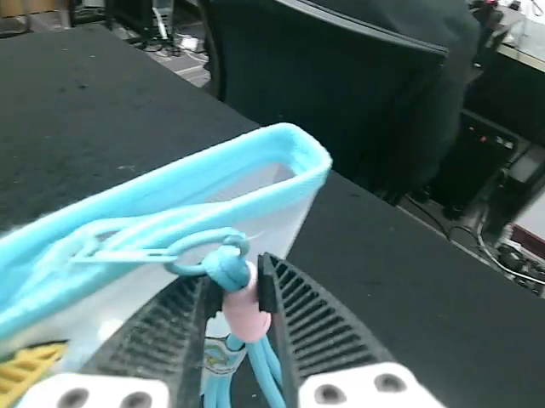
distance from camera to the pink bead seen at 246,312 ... 0.134 meters
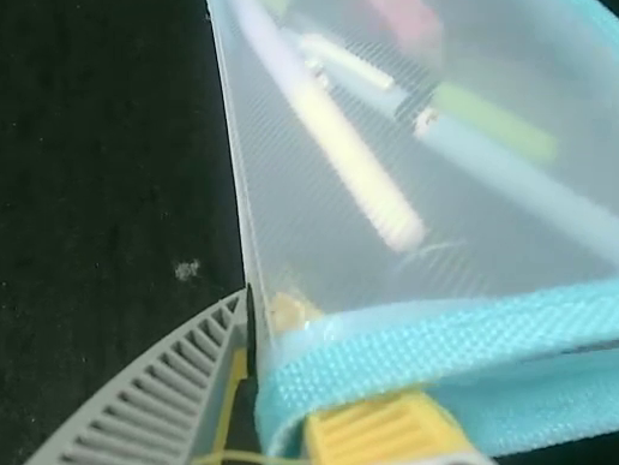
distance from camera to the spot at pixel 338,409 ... 0.093 meters
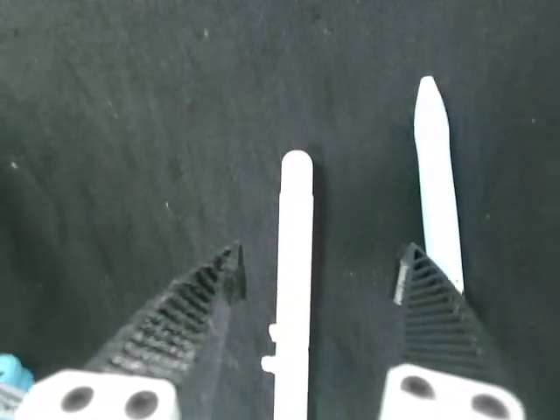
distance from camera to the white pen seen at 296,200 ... 0.147 meters
